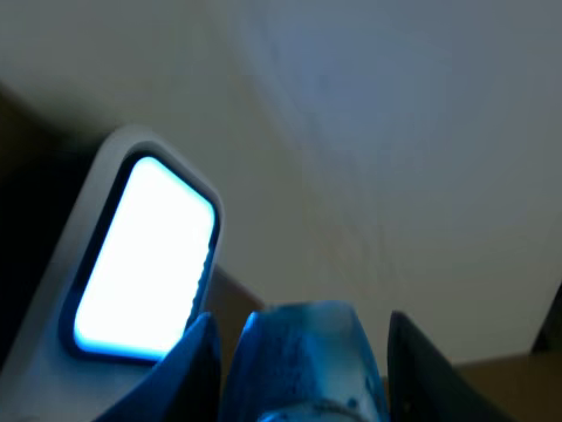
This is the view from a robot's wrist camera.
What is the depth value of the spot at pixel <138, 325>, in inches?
5.8
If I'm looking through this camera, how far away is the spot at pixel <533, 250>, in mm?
389
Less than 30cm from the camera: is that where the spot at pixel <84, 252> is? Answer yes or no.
yes
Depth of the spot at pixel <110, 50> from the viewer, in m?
0.184
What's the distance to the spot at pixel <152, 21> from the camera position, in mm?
175
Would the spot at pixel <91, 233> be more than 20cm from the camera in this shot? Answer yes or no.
no
